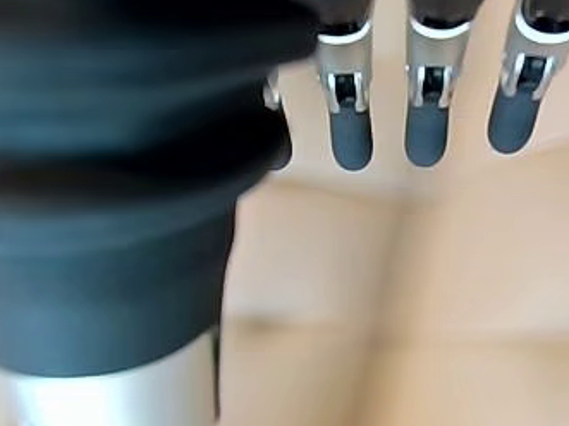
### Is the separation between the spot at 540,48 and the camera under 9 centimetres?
No

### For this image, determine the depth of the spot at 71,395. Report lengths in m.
Roughly 0.071 metres from the viewpoint.

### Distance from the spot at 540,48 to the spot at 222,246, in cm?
Roughly 10.5 centimetres.

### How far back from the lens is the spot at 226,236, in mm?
About 74 millimetres.

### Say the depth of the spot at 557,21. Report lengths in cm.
Roughly 12.1 centimetres from the viewpoint.

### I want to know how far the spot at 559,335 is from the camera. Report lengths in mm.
Roughly 393 millimetres from the viewpoint.

